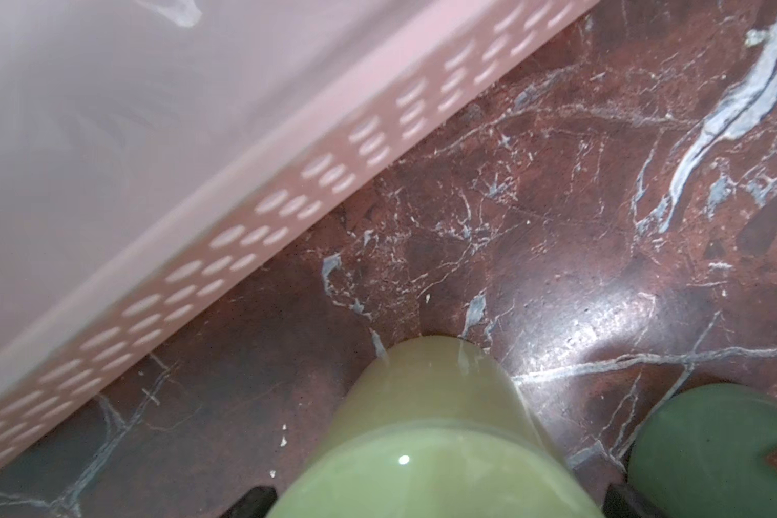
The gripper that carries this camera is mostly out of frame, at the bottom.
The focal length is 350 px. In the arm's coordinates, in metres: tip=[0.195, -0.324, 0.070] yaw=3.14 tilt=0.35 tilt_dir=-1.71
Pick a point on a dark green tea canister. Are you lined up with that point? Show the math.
Dark green tea canister: at (747, 478)
Spot straight below the gripper: (433, 407)
Gap right in the picture ≈ 0.099 m
Gap up in the picture ≈ -0.004 m
Picture right, in the arm's axes = (cos(yaw), sin(yaw)) = (cos(3.14), sin(3.14)) = (-1.000, 0.002)
Picture up, in the arm's axes = (-sin(yaw), cos(yaw)) = (-0.002, -1.000)
Move = gap right · picture right + gap up · picture up = 0.099 · (-1.000, 0.002) + (-0.004) · (-0.002, -1.000) = (-0.099, 0.004) m
Goal = tip + move = (0.195, -0.324) + (-0.099, 0.004) = (0.096, -0.320) m
Distance to move = √((-0.099)² + 0.004²) = 0.099 m
Lined up (within 0.02 m)? 0.099 ≥ 0.02, so no
